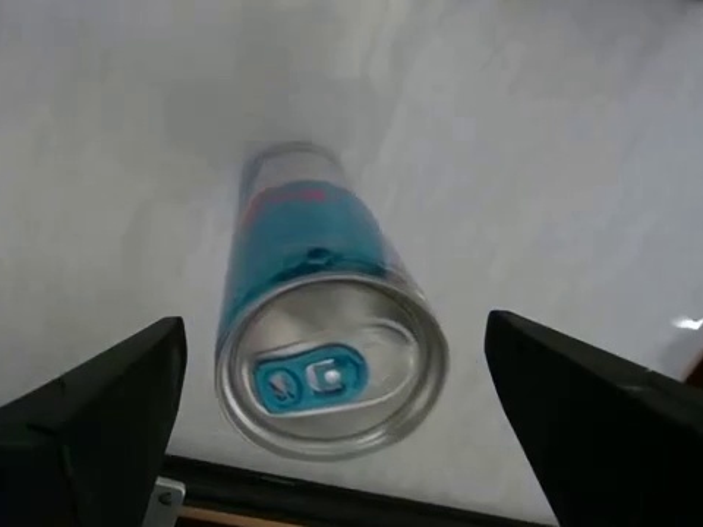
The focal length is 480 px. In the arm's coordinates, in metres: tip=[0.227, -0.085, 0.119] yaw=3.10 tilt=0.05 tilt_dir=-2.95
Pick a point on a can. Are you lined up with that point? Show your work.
Can: at (333, 346)
Spot straight below the gripper: (331, 344)
Gap right in the picture ≈ 0.000 m
Gap up in the picture ≈ 0.002 m
Picture right, in the arm's axes = (cos(yaw), sin(yaw)) = (cos(3.10), sin(3.10)) = (-0.999, 0.042)
Picture up, in the arm's axes = (-sin(yaw), cos(yaw)) = (-0.042, -0.999)
Move = gap right × picture right + gap up × picture up = 0.000 × (-0.999, 0.042) + 0.002 × (-0.042, -0.999) = (0.000, -0.002) m
New position = tip + move = (0.227, -0.085) + (0.000, -0.002) = (0.227, -0.087) m
Length of the move = √(0.000² + (-0.002)²) = 0.002 m
Lined up (within 0.02 m)? 0.002 < 0.02, so yes
